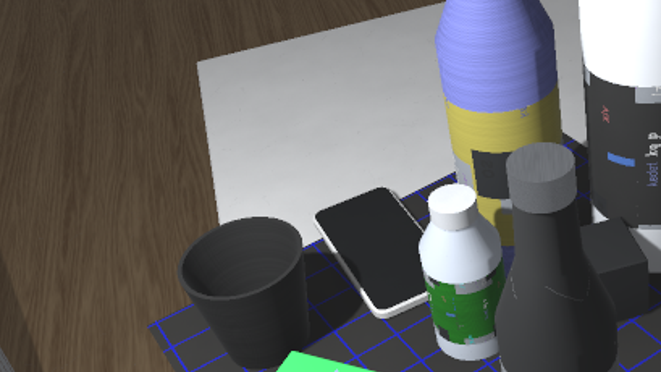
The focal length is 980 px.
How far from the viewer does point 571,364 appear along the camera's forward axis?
45.0 cm

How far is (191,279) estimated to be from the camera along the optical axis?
0.675 m

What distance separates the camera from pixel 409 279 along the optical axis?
0.713 metres

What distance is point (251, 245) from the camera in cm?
70.2

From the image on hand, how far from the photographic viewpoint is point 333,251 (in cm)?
75.9

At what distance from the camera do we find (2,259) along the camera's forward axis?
193.8cm

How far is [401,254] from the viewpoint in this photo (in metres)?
0.736
